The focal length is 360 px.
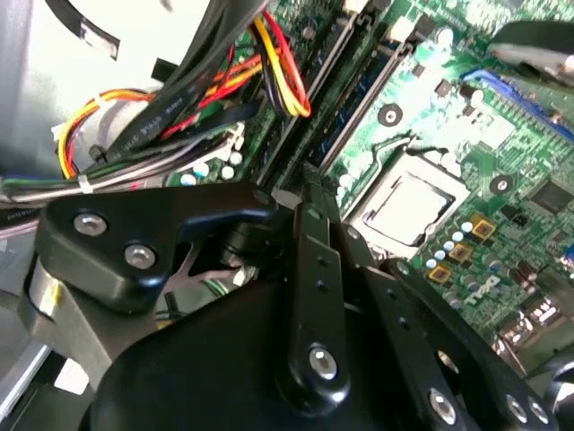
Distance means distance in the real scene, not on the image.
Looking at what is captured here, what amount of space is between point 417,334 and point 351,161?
0.112 m

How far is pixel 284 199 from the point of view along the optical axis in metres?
0.135

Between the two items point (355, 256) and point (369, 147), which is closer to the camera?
point (355, 256)

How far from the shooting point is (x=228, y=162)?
0.566 ft

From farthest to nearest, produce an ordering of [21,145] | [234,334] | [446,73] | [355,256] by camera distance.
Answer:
[21,145] > [446,73] > [355,256] > [234,334]

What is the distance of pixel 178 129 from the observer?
118mm

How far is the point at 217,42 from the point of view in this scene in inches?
3.69

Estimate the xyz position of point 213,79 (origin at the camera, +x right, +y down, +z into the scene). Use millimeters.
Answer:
(-21, -40, 105)

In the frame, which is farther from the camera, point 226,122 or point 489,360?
point 226,122

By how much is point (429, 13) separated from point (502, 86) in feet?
0.144

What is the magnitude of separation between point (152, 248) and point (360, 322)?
0.052m

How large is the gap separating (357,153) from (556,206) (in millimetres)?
118

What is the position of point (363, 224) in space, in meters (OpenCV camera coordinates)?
(0.043, 0.006, 0.195)

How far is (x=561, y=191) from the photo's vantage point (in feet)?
0.623

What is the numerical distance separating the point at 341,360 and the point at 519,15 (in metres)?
0.163

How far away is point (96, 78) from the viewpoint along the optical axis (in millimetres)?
176

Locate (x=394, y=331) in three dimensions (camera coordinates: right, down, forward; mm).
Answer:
(24, 26, 78)

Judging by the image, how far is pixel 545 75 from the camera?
0.117 meters

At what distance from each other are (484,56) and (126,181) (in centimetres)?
15.7

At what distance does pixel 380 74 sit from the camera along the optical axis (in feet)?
0.484

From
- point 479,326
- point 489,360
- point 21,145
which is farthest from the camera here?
point 479,326

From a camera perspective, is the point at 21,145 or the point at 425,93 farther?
the point at 21,145

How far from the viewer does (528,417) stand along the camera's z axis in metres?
0.076
